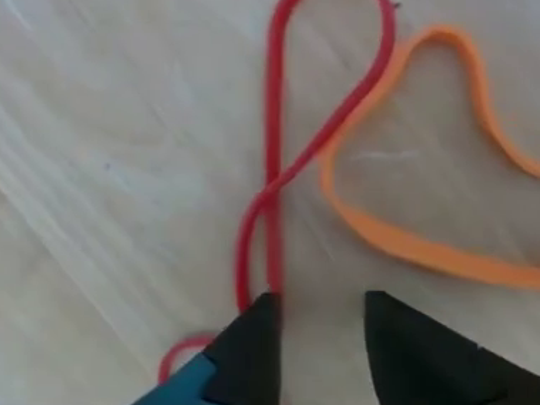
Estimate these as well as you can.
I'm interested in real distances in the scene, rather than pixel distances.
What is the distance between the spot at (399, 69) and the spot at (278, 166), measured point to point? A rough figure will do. I get 0.03 metres.
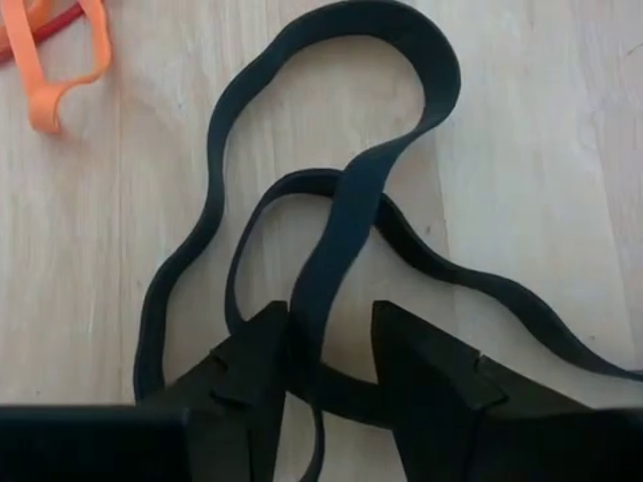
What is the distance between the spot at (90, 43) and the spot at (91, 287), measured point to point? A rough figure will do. I get 0.08 metres.
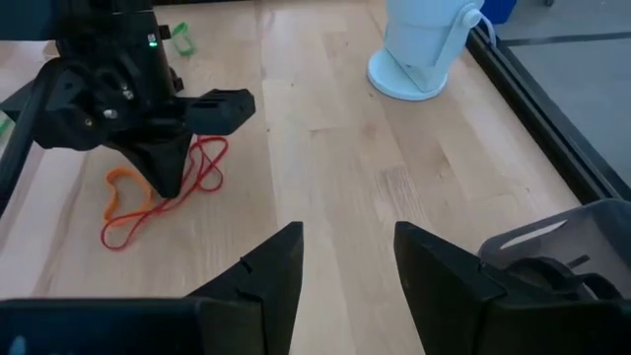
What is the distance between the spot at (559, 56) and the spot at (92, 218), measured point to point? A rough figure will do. I get 2.47 metres.
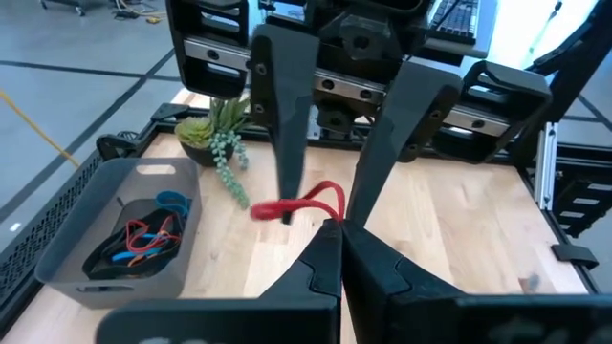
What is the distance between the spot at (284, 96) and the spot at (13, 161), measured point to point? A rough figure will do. I get 2.30 metres.
